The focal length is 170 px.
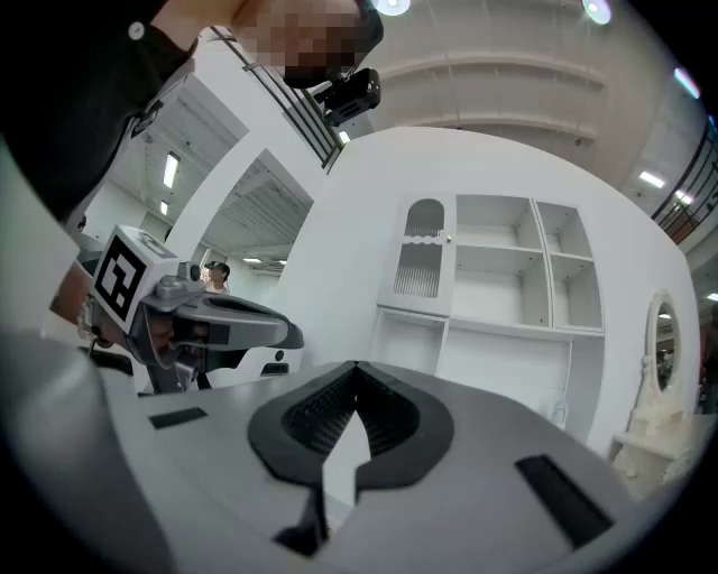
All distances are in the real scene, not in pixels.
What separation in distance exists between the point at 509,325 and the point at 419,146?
70.85 inches

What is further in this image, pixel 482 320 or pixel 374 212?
pixel 374 212

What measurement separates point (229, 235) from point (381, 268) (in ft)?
15.162

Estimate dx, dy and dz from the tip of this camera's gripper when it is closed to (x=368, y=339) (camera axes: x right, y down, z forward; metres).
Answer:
(0.049, 0.278, 0.817)

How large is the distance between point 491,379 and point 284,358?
0.981m

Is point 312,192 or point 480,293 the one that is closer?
point 480,293

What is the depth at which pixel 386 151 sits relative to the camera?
5.233 feet

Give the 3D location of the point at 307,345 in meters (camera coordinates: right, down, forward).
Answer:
(-0.362, 0.447, 1.085)

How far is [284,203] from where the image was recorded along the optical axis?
212.8 cm

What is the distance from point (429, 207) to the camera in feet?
2.581

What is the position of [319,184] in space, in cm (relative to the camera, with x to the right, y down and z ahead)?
(-49.6, -113.9, 182.1)

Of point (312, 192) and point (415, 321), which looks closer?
point (415, 321)

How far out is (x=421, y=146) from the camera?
140.5 centimetres

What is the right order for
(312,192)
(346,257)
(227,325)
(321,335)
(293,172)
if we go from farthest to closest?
1. (312,192)
2. (293,172)
3. (346,257)
4. (321,335)
5. (227,325)

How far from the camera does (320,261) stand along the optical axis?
1.341 meters

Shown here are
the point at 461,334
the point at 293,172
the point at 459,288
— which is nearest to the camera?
the point at 461,334

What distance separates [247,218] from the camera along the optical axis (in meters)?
2.705

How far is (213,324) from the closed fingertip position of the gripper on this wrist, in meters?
0.115

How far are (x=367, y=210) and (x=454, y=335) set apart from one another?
1.111 meters

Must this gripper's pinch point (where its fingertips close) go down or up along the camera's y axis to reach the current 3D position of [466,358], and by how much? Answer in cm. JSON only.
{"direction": "down", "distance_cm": 31.3}

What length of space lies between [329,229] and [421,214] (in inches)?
35.09

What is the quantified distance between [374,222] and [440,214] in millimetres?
589

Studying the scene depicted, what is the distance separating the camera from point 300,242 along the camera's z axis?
158.5 centimetres

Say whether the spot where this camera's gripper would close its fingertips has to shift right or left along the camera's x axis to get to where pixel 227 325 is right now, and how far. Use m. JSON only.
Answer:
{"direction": "left", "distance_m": 0.105}

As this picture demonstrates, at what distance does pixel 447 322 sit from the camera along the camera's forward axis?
0.584 meters

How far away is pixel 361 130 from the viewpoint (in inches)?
114.45

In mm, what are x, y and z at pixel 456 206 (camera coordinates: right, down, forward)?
(461, -358, 723)
